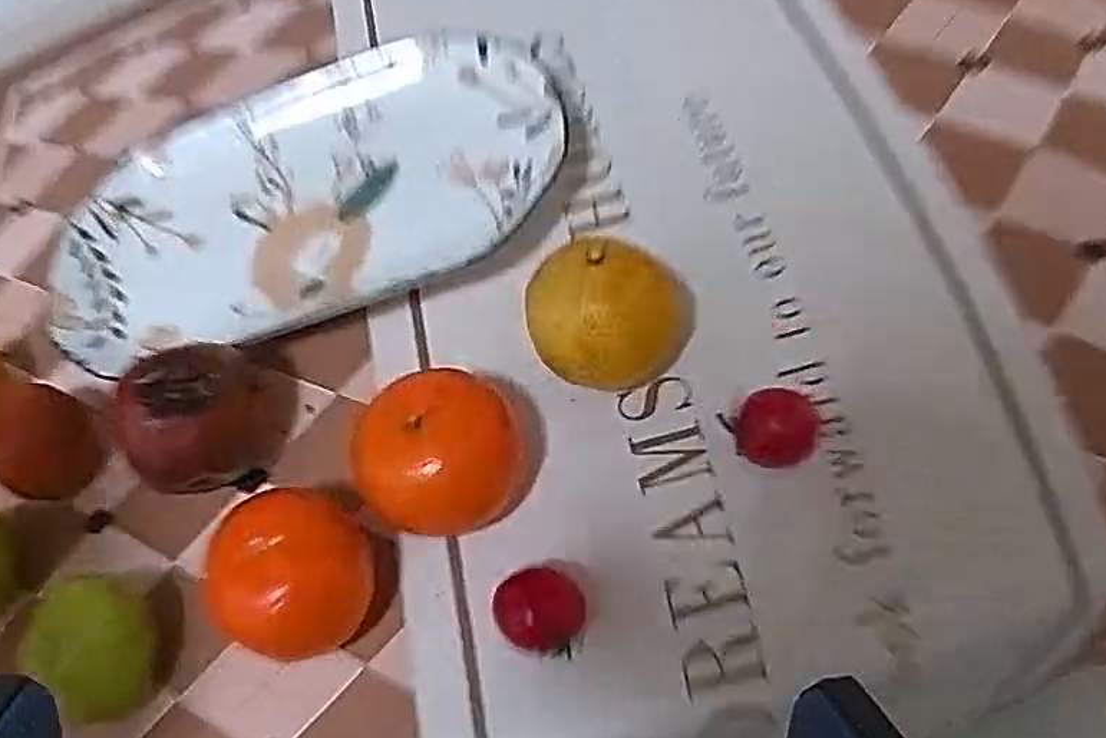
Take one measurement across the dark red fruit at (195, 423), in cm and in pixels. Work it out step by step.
True size ≈ 5.8 cm
Endpoints: (176, 347), (211, 488)
Apparent size = √((211 - 176)² + (488 - 347)²) = 145 px
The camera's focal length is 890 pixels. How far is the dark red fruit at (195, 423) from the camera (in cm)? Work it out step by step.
Distance = focal length · true size / apparent size = 890 · 5.8 / 145 = 35.6 cm
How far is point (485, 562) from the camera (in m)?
0.31
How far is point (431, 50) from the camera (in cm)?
41.0
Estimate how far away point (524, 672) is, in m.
0.29
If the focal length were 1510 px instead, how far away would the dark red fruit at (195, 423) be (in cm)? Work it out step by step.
Distance = focal length · true size / apparent size = 1510 · 5.8 / 145 = 60.4 cm
